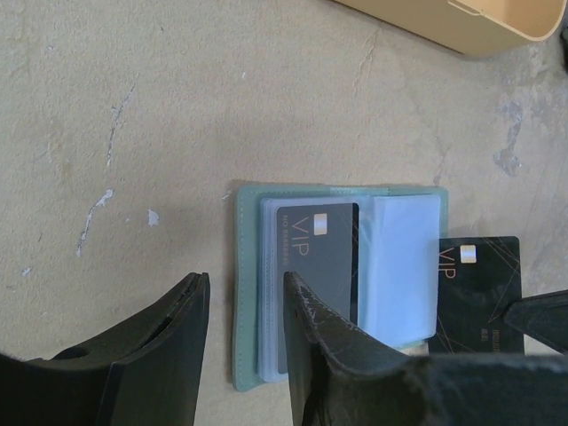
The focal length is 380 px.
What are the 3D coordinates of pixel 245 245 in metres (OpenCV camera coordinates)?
(-0.019, 0.016, 0.184)

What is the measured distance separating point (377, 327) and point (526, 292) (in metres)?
0.179

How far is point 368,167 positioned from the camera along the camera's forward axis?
23.0 centimetres

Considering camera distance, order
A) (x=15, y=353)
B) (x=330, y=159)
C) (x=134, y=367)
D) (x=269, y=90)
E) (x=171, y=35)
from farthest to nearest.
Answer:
(x=330, y=159), (x=269, y=90), (x=171, y=35), (x=15, y=353), (x=134, y=367)

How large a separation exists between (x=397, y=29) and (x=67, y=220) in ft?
0.691

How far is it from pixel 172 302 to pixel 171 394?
2.6 centimetres

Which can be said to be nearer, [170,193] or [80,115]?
[80,115]

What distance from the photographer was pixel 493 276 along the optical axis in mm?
235

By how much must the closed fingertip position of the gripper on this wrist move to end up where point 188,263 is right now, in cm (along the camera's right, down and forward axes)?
(-3.0, -0.3, 3.0)

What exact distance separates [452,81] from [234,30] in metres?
0.159

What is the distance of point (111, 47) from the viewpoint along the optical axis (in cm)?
15.5

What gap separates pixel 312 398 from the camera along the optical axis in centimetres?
6.9

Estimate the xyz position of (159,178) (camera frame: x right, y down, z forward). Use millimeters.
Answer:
(-56, -15, 168)

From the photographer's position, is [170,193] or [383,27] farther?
[383,27]

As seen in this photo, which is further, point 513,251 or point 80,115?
point 513,251

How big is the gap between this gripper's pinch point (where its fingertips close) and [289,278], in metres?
0.022

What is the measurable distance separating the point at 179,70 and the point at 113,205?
0.067m

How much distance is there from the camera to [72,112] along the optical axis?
149 mm

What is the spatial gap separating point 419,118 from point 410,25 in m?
0.056

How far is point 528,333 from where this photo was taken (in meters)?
0.225

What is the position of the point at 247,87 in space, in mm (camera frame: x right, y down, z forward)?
(-18, -62, 187)

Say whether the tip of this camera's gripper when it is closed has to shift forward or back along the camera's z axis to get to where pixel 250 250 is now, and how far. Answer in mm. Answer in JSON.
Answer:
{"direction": "forward", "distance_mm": 38}

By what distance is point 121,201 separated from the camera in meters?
0.161

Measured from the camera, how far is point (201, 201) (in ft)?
0.588

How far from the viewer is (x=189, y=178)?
175 mm

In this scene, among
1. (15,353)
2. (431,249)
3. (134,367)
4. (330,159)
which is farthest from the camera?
(431,249)

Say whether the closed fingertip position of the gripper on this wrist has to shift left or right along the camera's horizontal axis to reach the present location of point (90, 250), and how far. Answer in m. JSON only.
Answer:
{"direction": "left", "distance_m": 0.066}
